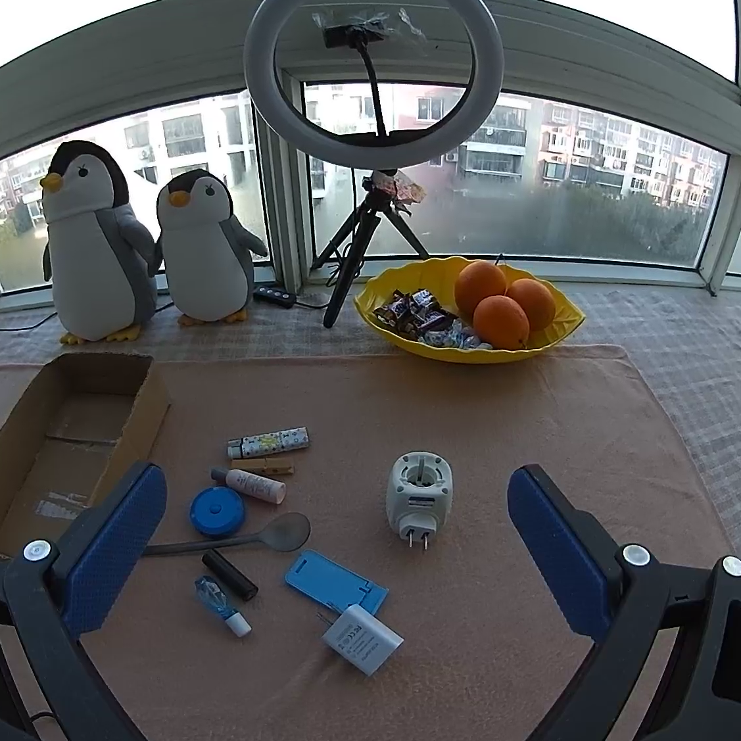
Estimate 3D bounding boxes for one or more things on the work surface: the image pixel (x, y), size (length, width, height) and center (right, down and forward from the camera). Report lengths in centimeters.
white plug adapter: [419, 495]; [7.5, 4.9, 5.0]; [3.9, 10.6, 32.2] cm
white tube: [243, 482]; [7.1, 1.7, 2.0]; [-10.9, 10.5, 34.3] cm

